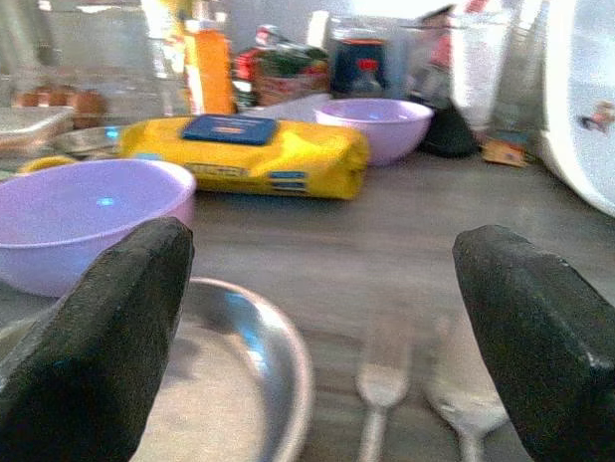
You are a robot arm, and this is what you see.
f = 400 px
Input: what depth is the fork seen at (378, 391) at
a) 0.089 m
b) 0.187 m
Output: b) 0.187 m
Input: What's the z-distance of the point at (114, 93) from the camera?
a) 0.148 m
b) 0.700 m
c) 0.322 m
Output: b) 0.700 m
Input: Is the point at (422, 54) nearer than 1.3 m to the camera or not?
a) No
b) Yes
Output: b) Yes
